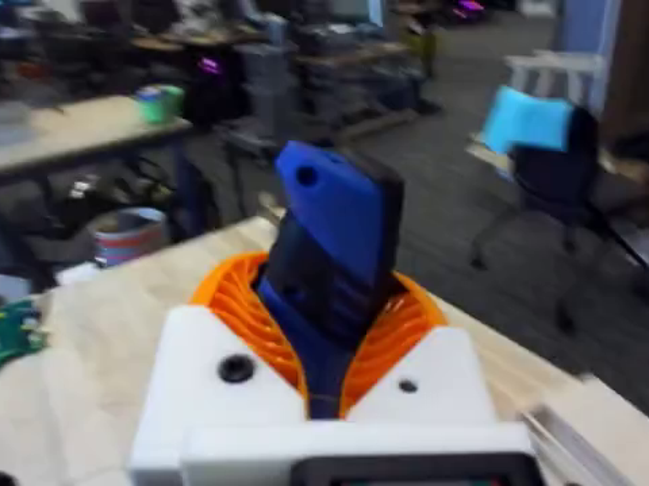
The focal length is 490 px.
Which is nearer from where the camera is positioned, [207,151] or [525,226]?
[525,226]

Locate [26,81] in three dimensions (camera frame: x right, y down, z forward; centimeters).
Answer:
(-281.9, -153.0, 461.3)

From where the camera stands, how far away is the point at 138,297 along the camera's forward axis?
837mm

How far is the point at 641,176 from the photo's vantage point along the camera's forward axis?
272.7cm

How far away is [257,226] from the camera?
1055 millimetres

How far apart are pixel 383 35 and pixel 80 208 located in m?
3.706

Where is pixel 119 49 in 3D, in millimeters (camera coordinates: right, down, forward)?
(-2167, -2055, 5172)

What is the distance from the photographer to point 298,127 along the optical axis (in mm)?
4547

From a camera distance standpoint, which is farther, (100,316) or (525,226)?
(525,226)

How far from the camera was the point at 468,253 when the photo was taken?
2679mm

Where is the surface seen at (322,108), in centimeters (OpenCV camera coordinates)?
(-2.2, -133.0, 486.6)

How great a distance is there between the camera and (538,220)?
296.9 cm

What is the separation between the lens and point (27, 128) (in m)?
2.267

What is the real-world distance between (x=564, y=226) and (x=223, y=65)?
3.599 meters

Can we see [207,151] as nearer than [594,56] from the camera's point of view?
No

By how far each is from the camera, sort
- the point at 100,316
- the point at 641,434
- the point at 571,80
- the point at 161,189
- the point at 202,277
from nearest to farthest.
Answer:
1. the point at 641,434
2. the point at 100,316
3. the point at 202,277
4. the point at 161,189
5. the point at 571,80

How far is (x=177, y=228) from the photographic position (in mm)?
2465

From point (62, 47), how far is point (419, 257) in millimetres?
4380

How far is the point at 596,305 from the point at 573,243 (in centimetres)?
53.8

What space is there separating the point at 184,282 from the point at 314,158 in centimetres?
74.8

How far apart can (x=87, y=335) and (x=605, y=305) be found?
2163 mm

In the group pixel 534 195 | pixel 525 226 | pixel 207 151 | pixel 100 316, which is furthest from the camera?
pixel 207 151

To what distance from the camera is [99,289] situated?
2.836 ft
